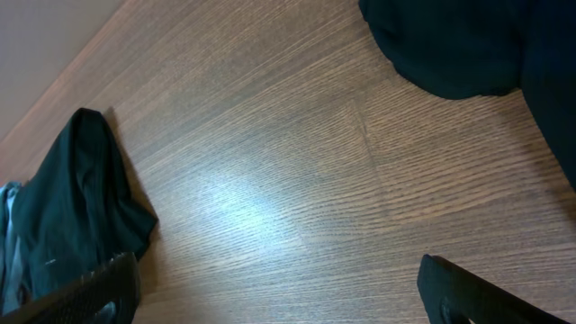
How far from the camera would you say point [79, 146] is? around 37.8 cm
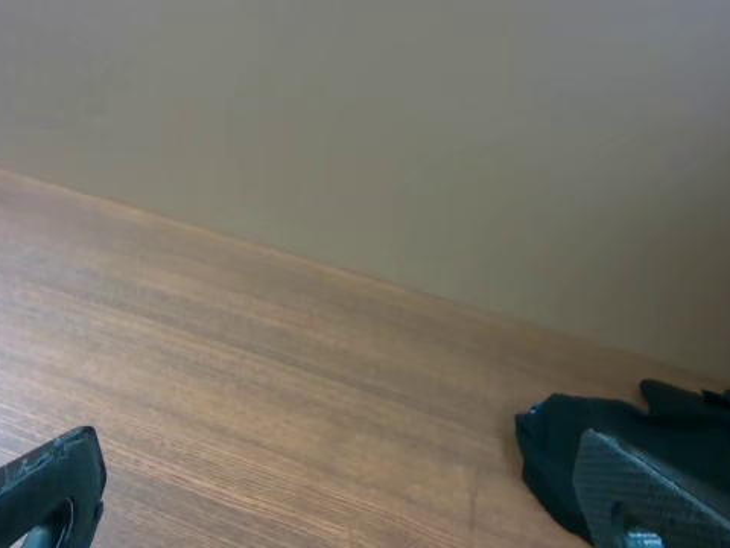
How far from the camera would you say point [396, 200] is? around 59.1 cm
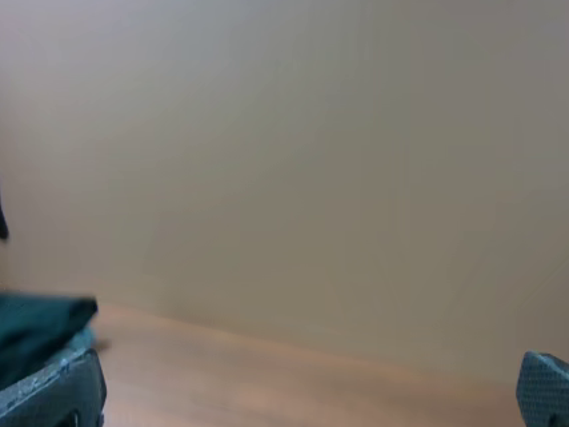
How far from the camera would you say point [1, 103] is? around 87.4 cm
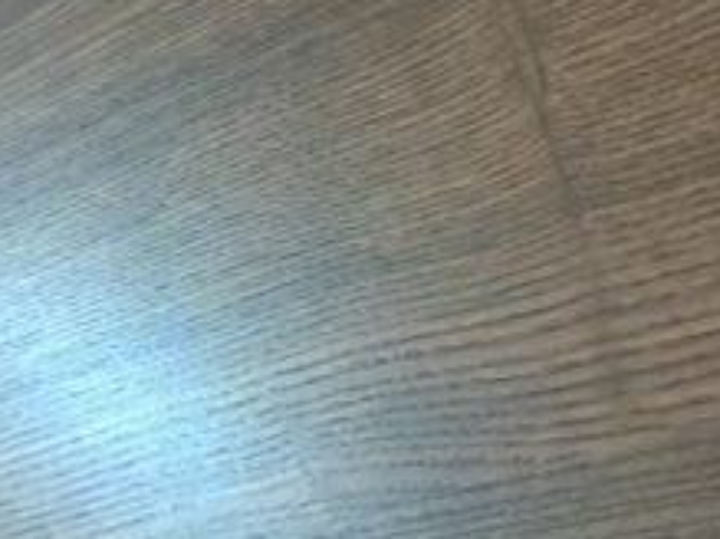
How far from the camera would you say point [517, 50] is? around 22.7 cm
